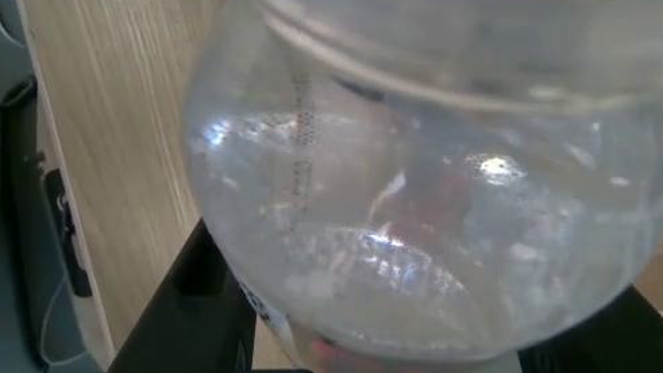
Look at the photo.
the spot at x=150, y=34 camera depth = 12.5 inches
straight-line distance the spot at x=11, y=106 to the spot at x=15, y=96 = 0.8 inches
camera-nearest of the spot at x=11, y=106 and the spot at x=46, y=75 = The spot at x=46, y=75
the spot at x=15, y=96 camera distance = 32.2 inches
the spot at x=24, y=114 camera distance = 32.5 inches
less depth (the spot at x=7, y=20 vs the spot at x=168, y=180) = The spot at x=168, y=180
est. distance the spot at x=150, y=34 to the spot at x=7, y=20 = 29.4 inches
